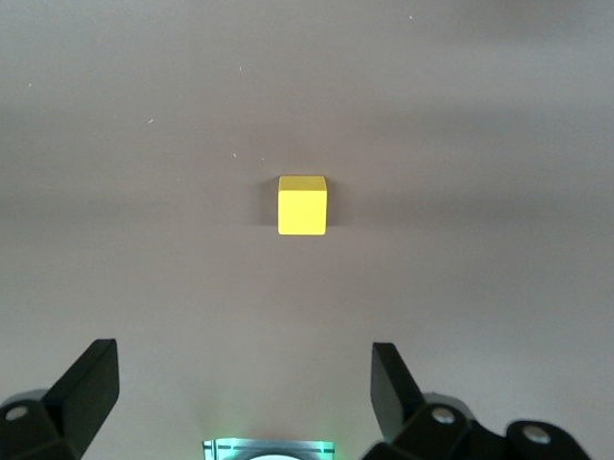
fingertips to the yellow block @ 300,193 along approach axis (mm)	275
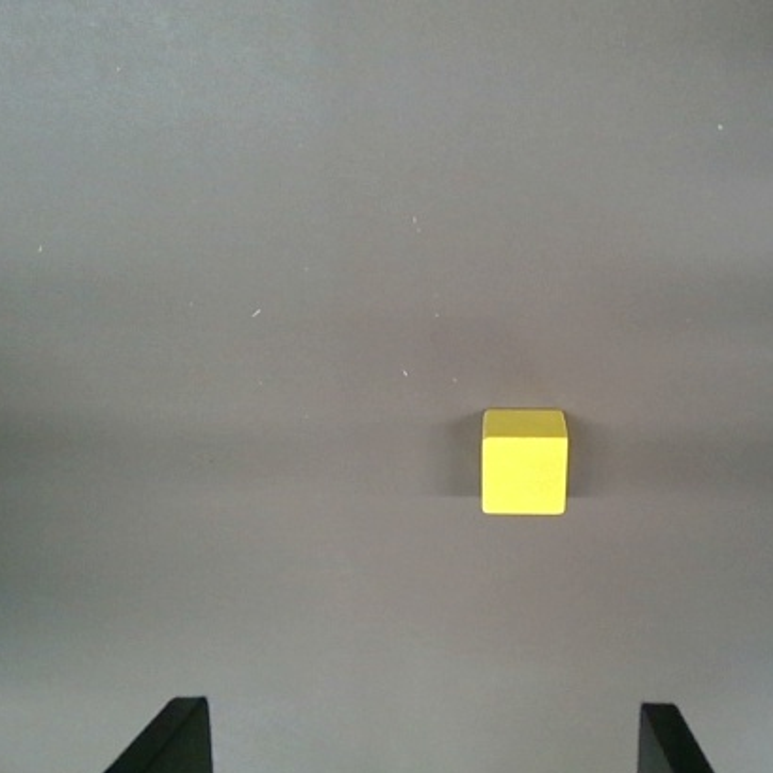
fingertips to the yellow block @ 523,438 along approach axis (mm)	258
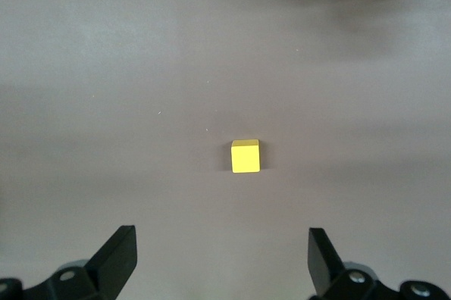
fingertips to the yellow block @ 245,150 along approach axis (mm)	357
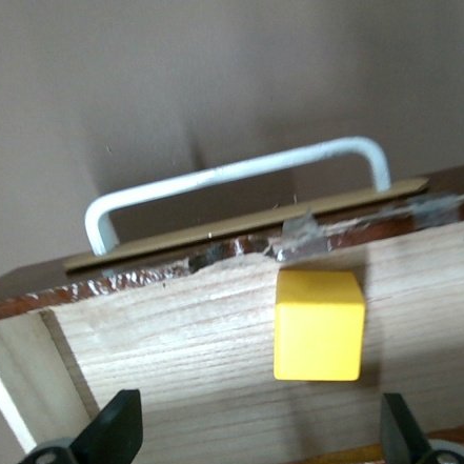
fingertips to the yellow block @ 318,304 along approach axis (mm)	55
